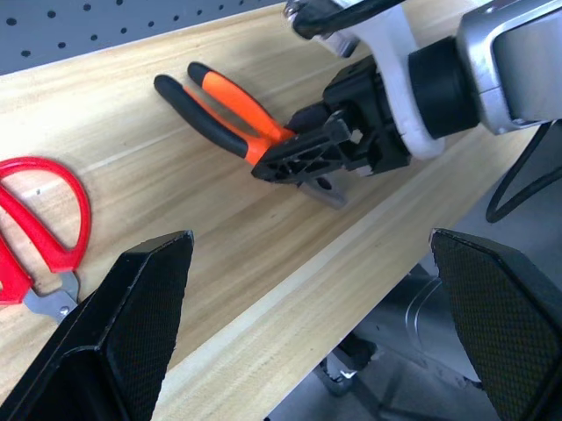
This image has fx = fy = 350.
Estimate the true distance between the surface at <198, 134> and the surface at <167, 148>.
Options: 28 mm | 43 mm
28 mm
Which of the surface at <450, 132> or the surface at <14, 172> is the shorter distance from the camera?
Options: the surface at <14, 172> | the surface at <450, 132>
the surface at <450, 132>
I need the actual distance from the surface at <399, 277> to the surface at <291, 135>, not the on-screen one.
Options: 63 mm | 137 mm
137 mm
How much more distant from the viewpoint is the surface at <291, 135> than the surface at <91, 250>?
Options: 36 mm | 52 mm | 74 mm | 25 mm
36 mm
Tell me the distance from the camera to the surface at <198, 134>.
Options: 272 mm | 502 mm
272 mm
